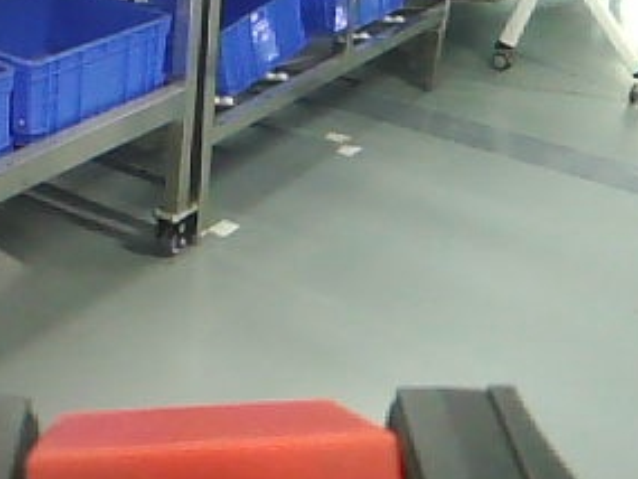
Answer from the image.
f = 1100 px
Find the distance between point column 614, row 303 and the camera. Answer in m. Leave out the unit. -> 2.370
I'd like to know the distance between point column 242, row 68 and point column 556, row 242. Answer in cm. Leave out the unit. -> 82.0
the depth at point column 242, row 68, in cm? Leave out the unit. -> 252.3
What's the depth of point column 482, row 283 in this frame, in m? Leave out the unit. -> 2.387
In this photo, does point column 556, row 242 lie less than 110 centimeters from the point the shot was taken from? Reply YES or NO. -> NO.
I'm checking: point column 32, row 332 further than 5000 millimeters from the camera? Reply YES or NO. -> NO.
